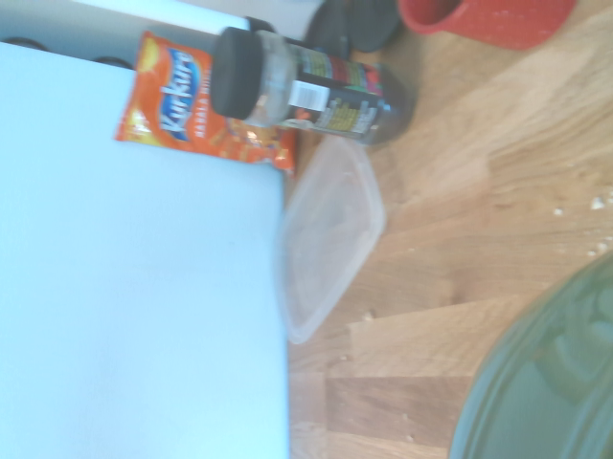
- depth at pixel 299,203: 24.8 inches
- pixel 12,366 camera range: 20.6 inches
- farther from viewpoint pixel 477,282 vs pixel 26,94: Pixel 26,94
